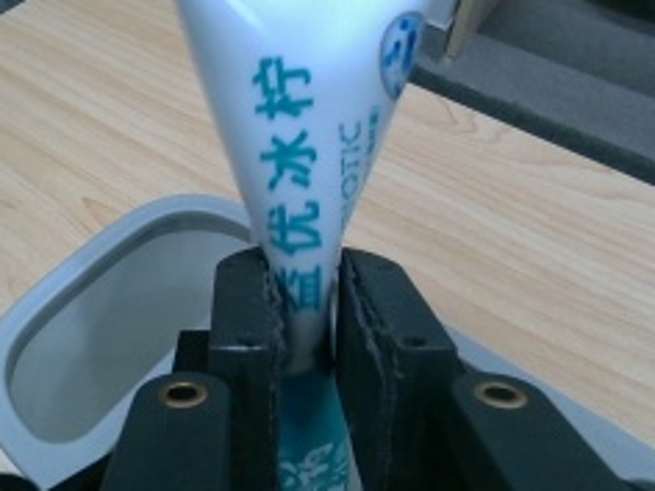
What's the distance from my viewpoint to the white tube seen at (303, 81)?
Close to 0.077 metres.
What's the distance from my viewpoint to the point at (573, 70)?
Close to 1.439 metres.
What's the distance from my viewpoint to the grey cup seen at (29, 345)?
Close to 0.127 metres.
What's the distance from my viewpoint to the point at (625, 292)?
Close to 0.293 metres.
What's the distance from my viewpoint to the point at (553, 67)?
Close to 1.438 metres.
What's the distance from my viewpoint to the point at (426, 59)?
Close to 1.414 metres.
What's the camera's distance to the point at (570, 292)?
The camera is 0.289 metres from the point at (570, 292).
